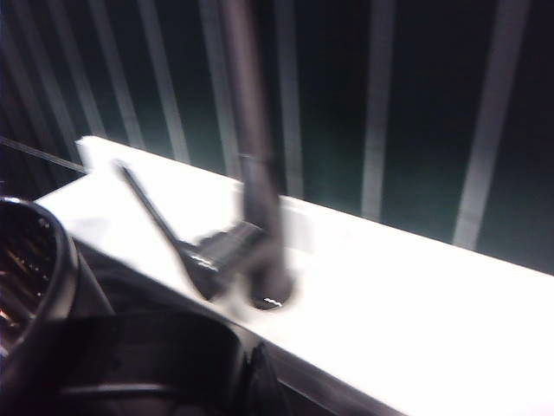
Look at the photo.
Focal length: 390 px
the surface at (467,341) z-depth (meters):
0.312
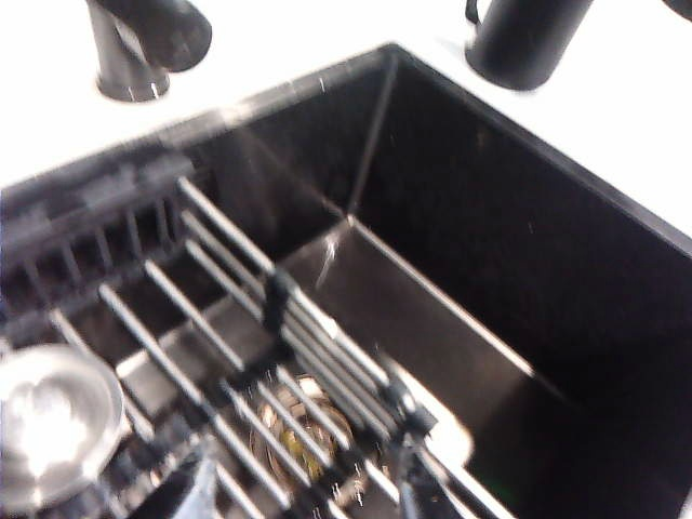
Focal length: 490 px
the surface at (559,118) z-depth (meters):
0.451
